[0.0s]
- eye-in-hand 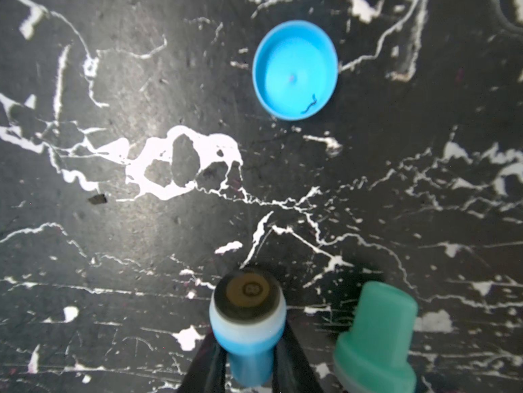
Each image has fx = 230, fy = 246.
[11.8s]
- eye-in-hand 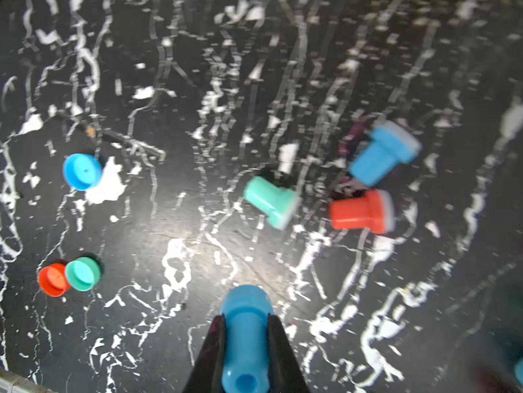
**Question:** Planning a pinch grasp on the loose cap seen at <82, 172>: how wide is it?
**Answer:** 3.0 centimetres

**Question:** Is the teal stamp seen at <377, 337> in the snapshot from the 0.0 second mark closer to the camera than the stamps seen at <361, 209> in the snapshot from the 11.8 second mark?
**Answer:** yes

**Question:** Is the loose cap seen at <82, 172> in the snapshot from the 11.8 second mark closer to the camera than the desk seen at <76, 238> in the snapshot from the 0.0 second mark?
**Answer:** no

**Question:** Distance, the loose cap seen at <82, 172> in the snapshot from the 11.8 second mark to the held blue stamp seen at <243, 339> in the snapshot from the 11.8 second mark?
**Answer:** 17.9 centimetres

